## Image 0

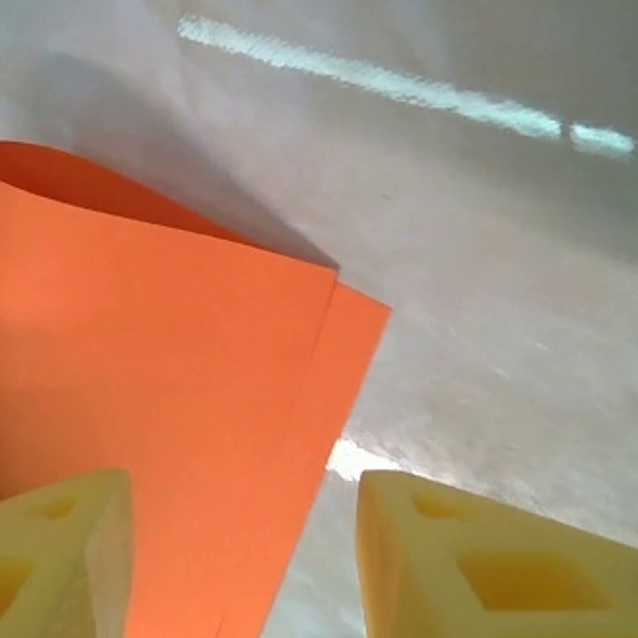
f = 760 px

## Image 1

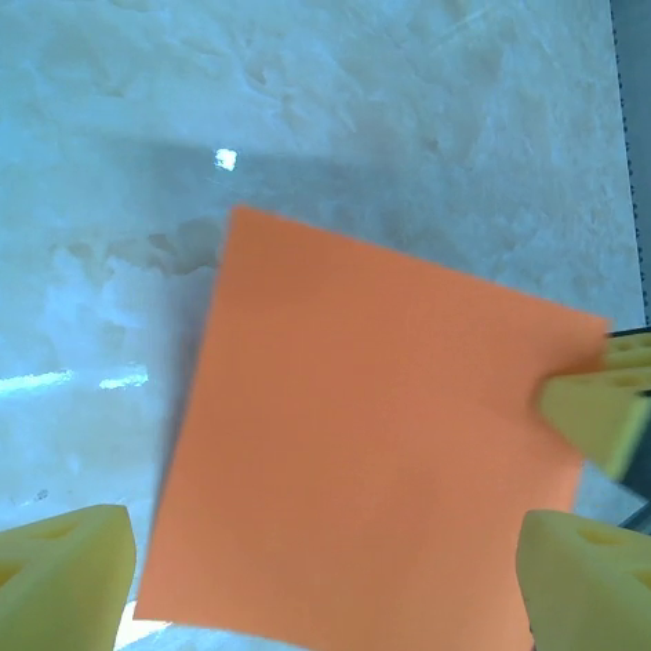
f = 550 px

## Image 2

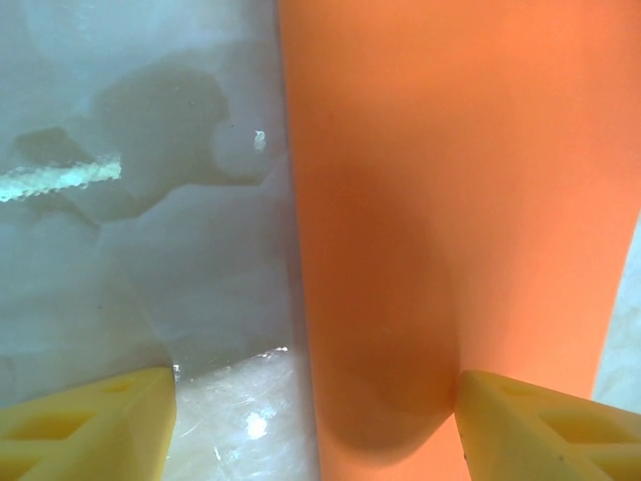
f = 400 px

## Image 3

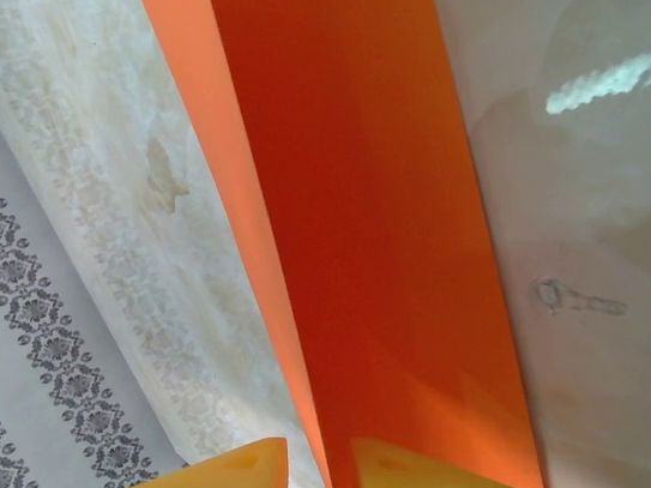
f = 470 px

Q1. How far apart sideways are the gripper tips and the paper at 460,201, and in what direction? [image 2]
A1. Right: 3.6 centimeters

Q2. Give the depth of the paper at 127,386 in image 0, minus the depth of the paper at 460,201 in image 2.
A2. 4.6 centimeters

